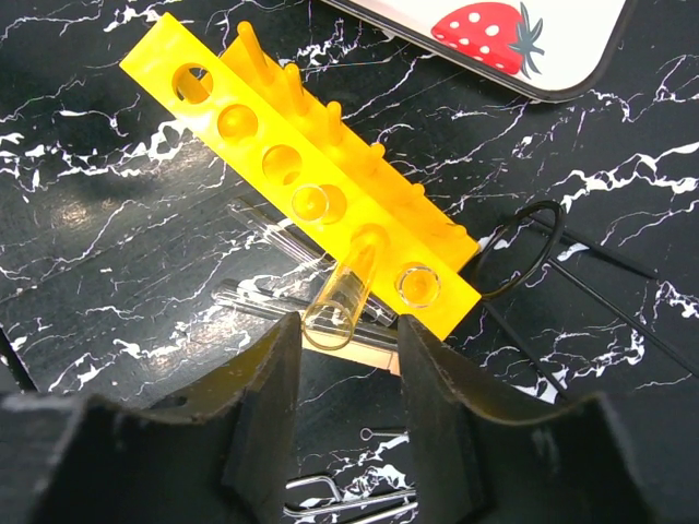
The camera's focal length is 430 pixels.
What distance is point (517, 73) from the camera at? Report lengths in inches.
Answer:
12.2 in
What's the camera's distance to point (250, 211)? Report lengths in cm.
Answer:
31.9 cm
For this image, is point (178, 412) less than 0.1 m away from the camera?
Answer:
yes
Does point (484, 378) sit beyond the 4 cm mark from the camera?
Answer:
yes
